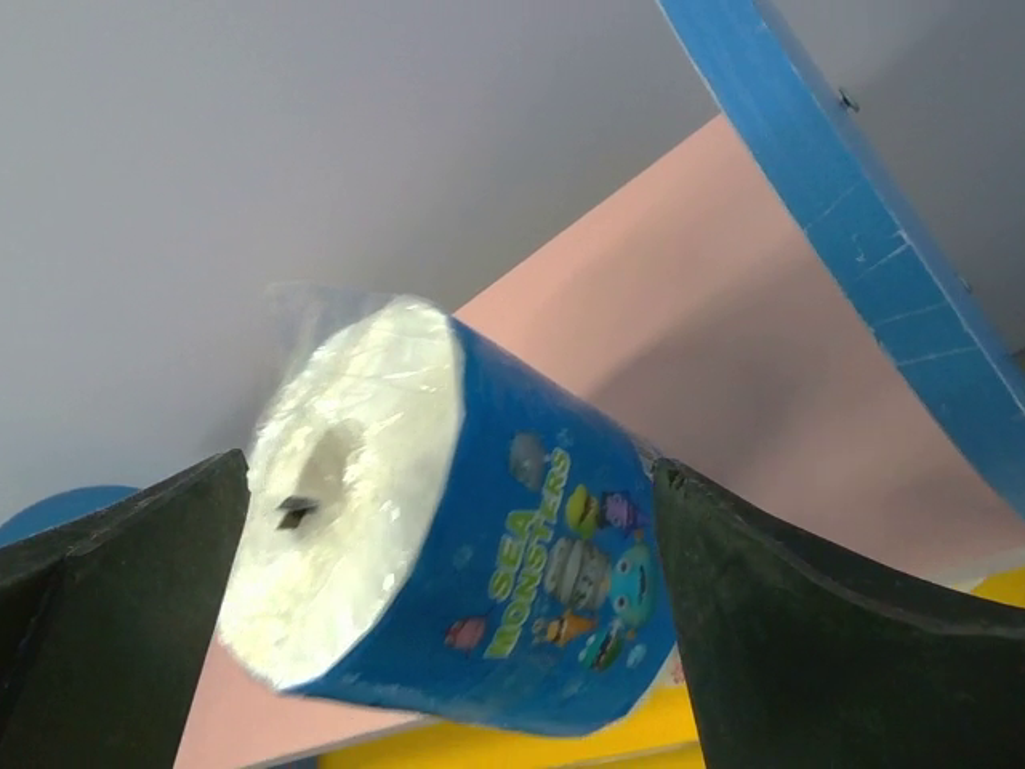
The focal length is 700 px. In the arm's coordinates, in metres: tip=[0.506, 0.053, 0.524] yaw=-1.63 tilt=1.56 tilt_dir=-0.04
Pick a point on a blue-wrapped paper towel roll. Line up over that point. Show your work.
Blue-wrapped paper towel roll: at (450, 596)
Spot straight below the gripper: (503, 496)
Error right in the image ≈ -0.018 m
Error up in the image ≈ -0.018 m
Image right, in the arm's axes = (cos(yaw), sin(yaw)) = (cos(-1.63), sin(-1.63)) = (-0.059, -0.998)
Image up, in the arm's axes = (-sin(yaw), cos(yaw)) = (0.998, -0.059)
Move = error right × image right + error up × image up = -0.018 × (-0.059, -0.998) + (-0.018) × (0.998, -0.059) = (-0.017, 0.019) m
Target = tip + move = (0.506, 0.053) + (-0.017, 0.019) = (0.489, 0.072) m
Length of the move = √((-0.017)² + 0.019²) = 0.025 m
Lined up already (within 0.02 m)? 0.025 ≥ 0.02, so no
